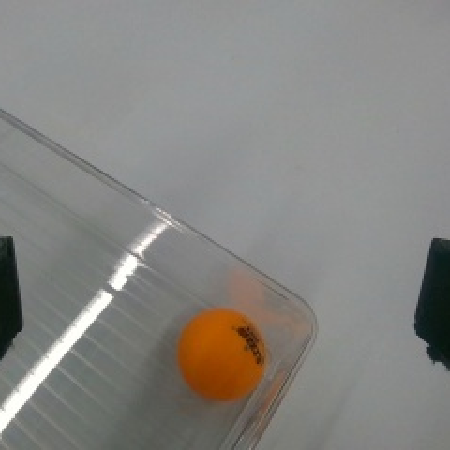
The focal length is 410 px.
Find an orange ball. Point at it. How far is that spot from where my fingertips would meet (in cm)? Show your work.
Where the fingertips would meet: at (216, 252), depth ~ 11.4 cm
Orange ball: at (220, 355), depth ~ 17.6 cm
Ahead = object depth - fingertip depth = 17.6 - 11.4 = 6.2 cm
Right of the fingertips ~ 0.7 cm
Down from the fingertips ~ 4.9 cm
Total distance = sqrt(ahead**2 + right**2 + down**2) = sqrt(6.2**2 + 0.7**2 + 4.9**2) = 7.9 cm
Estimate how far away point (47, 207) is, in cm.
25.7
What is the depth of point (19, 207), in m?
0.258
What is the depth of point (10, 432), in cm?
20.2
